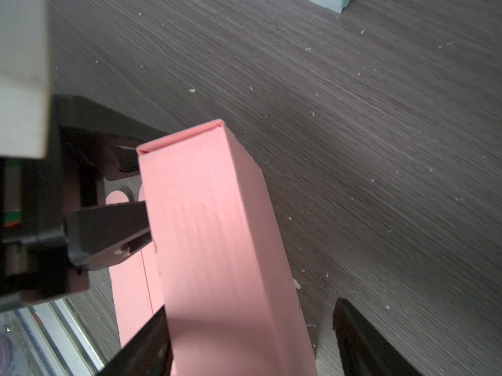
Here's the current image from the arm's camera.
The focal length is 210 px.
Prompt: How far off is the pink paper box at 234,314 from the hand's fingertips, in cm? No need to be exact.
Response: 2 centimetres

